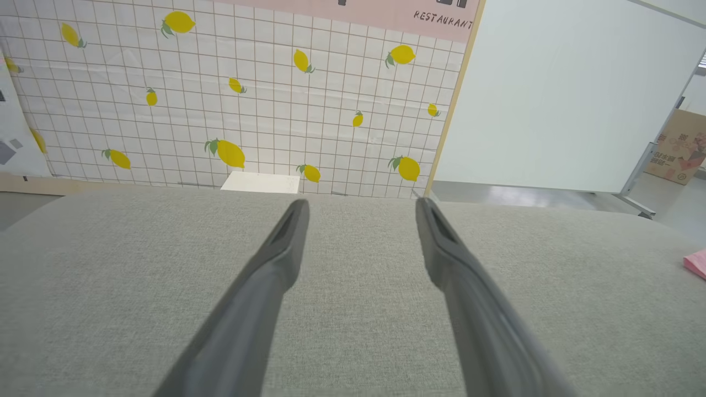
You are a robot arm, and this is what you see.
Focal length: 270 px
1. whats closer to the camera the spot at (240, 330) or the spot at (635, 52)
Pretty sure it's the spot at (240, 330).
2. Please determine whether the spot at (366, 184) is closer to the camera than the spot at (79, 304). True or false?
False
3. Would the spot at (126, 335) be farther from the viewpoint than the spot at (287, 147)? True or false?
False
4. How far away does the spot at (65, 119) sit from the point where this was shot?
72.8 cm.
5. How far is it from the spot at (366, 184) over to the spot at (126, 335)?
Straight line: 79.1 cm.
